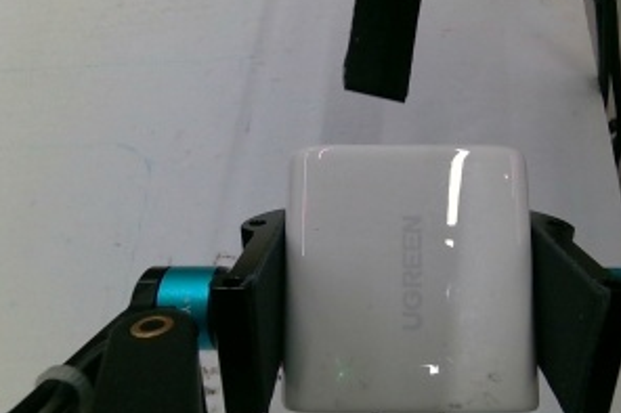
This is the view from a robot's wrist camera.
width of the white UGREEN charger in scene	1.9 in
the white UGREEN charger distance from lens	3.5 in
